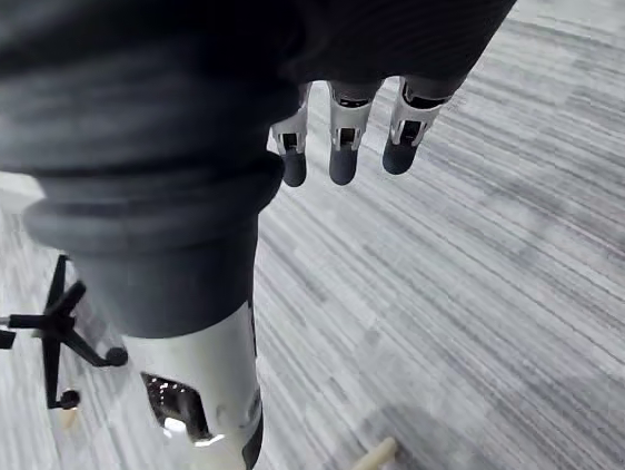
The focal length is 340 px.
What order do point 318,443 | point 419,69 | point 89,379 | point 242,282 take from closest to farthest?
point 242,282
point 419,69
point 318,443
point 89,379

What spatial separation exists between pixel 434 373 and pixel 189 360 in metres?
0.571

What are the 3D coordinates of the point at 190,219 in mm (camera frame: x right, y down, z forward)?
(-19, -2, 51)

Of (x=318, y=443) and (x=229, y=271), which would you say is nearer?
(x=229, y=271)

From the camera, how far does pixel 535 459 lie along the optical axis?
45.9cm

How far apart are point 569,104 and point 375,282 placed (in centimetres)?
41.1

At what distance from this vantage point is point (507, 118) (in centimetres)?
57.6

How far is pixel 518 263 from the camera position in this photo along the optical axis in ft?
1.714

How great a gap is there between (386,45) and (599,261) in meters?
0.559

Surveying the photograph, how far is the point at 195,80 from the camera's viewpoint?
4.4cm

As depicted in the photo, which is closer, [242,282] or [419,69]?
[242,282]

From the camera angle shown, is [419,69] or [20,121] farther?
[419,69]

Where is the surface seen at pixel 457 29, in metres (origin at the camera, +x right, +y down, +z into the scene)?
(0.031, -0.044, 0.075)

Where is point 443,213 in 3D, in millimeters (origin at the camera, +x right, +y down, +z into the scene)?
(227, -38, 597)

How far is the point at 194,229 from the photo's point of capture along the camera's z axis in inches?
2.03

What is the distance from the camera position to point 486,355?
1.696ft

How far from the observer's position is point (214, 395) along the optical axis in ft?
0.216

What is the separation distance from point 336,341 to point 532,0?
690 mm

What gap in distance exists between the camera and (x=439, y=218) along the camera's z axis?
598 mm

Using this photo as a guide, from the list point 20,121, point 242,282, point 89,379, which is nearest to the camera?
point 20,121

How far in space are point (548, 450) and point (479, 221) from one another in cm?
33.5

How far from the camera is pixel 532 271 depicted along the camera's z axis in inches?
20.17

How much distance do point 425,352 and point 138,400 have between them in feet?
2.716
